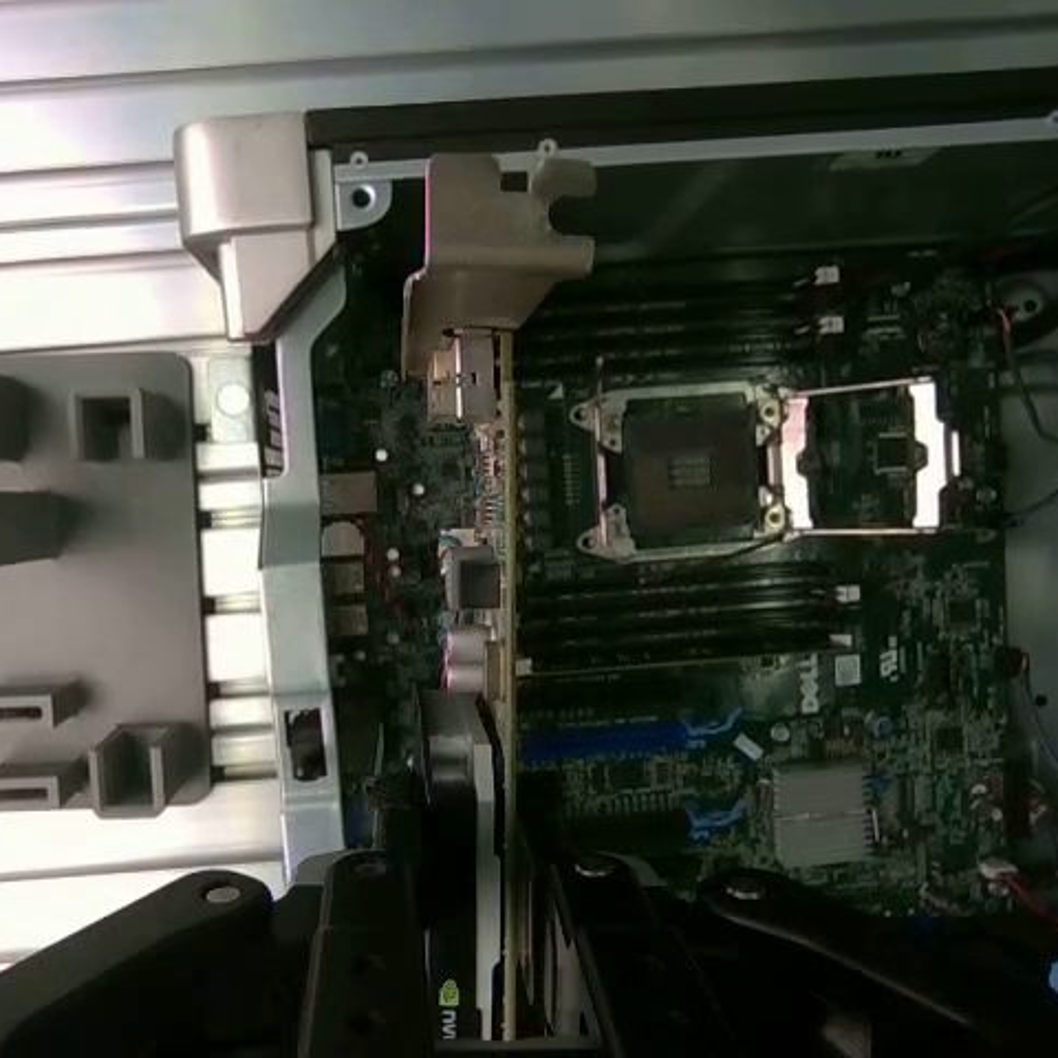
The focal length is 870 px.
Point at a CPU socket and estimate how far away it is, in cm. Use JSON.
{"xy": [686, 452], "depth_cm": 38.1}
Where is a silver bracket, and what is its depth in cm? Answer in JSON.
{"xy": [254, 197], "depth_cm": 22.7}
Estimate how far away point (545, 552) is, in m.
0.384
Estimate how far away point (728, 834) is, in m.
0.394
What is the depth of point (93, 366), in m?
0.391
